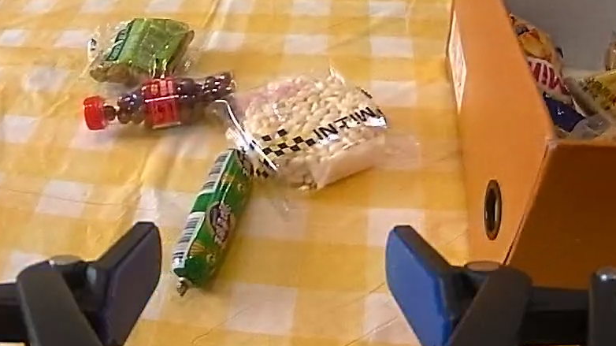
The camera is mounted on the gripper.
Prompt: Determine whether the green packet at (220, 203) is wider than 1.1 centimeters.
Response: Yep.

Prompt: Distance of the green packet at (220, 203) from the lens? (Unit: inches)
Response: Approximately 11.3 inches.

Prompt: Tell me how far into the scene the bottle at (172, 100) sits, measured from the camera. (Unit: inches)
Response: Approximately 13.7 inches.

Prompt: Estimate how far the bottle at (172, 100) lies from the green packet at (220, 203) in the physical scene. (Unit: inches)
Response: Approximately 3.4 inches.

